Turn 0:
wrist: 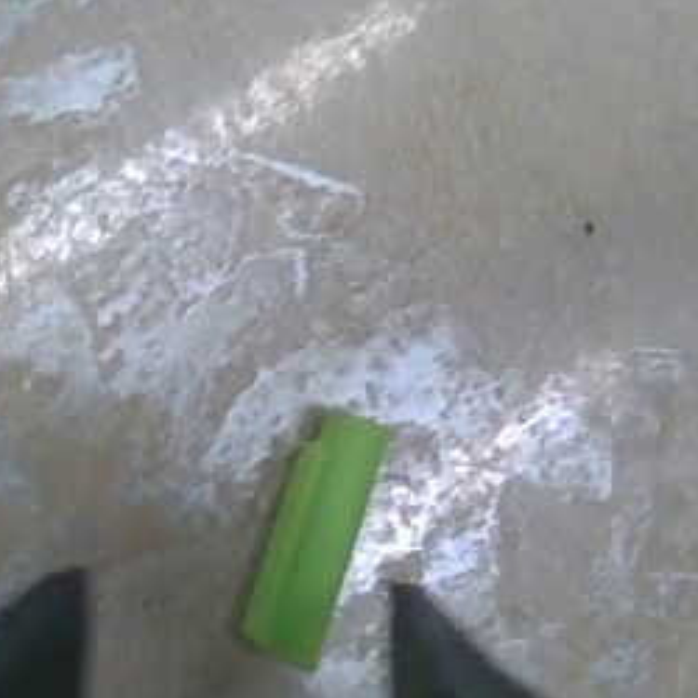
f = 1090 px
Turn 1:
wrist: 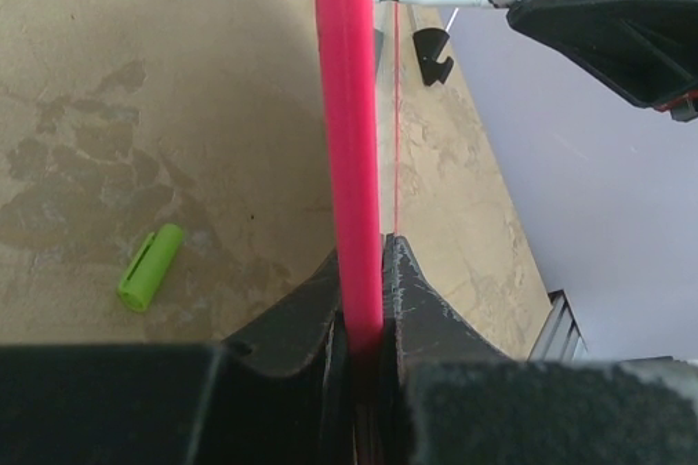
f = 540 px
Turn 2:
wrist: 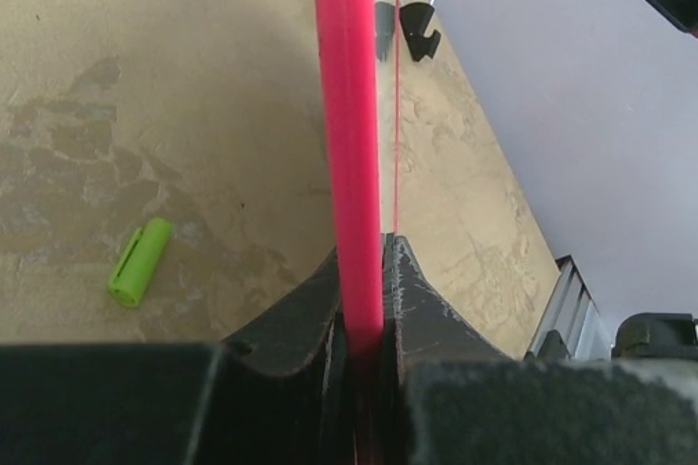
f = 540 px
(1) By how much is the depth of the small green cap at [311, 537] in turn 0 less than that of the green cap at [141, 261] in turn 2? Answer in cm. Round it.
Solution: 6
